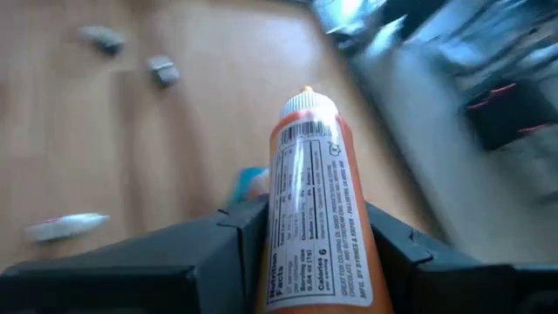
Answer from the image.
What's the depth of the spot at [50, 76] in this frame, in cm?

The camera is 30.7 cm from the spot at [50, 76].

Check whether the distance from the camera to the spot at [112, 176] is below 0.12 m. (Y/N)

N

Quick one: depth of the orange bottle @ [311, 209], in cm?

It's roughly 7.8 cm from the lens.

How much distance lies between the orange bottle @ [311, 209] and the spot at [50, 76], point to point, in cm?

About 36.4 cm, straight-line.

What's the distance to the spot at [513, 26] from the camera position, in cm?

I'd estimate 292.2 cm.

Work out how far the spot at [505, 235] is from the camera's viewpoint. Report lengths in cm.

I'd say 203.2 cm.

